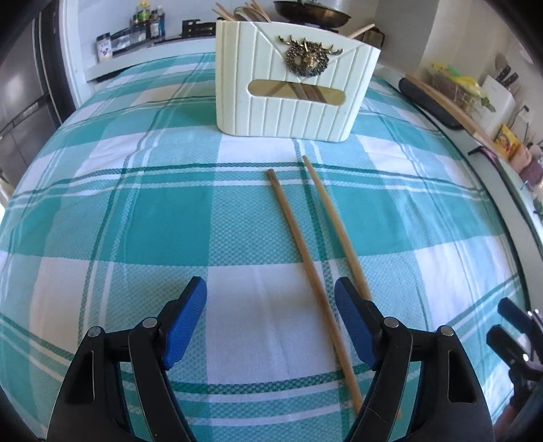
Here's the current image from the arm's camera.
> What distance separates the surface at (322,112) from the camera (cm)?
19.0 cm.
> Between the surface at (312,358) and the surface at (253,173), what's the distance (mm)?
151 mm.
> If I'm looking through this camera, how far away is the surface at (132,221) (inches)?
5.6 in.
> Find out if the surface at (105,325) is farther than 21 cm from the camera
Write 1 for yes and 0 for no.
0
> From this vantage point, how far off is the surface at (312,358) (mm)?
105 mm.
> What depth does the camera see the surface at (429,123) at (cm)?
34.9 cm.
